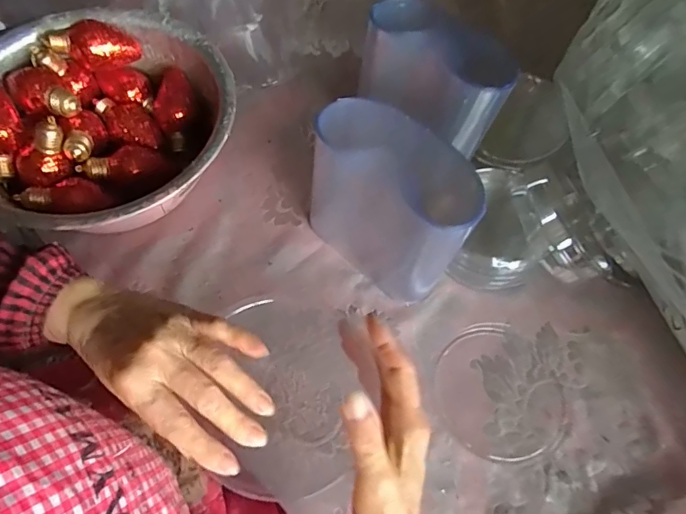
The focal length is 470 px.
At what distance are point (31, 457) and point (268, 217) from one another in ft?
1.161

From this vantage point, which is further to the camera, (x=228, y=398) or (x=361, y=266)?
(x=361, y=266)

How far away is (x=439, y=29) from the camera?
1.552ft

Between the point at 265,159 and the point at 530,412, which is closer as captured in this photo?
the point at 530,412

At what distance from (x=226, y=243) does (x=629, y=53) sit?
17.64 inches

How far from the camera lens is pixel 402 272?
1.545ft

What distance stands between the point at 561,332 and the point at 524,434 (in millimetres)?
115

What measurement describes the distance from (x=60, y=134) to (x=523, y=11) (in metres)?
0.694

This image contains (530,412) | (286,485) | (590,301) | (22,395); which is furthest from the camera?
(590,301)

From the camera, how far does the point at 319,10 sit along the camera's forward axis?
2.306 feet

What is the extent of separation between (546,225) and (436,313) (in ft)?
0.439

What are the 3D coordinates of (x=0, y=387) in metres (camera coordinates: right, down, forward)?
(-0.171, 0.065, 0.221)

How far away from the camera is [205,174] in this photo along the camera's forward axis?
0.533 meters

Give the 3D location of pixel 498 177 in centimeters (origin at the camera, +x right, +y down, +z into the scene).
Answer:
(16.4, -8.4, 52.0)

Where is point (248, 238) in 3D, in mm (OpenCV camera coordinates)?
(-104, -20, 509)

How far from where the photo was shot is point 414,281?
0.471 m

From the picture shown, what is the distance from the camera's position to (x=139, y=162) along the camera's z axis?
48.8 cm

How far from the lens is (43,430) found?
21.8 cm

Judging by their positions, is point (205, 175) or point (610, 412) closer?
point (610, 412)

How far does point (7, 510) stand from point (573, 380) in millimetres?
464

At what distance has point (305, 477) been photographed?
40.9cm

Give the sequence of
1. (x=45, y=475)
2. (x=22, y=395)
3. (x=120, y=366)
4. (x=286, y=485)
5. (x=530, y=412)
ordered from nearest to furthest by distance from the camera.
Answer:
(x=45, y=475) < (x=22, y=395) < (x=120, y=366) < (x=286, y=485) < (x=530, y=412)

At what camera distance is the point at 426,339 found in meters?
0.479
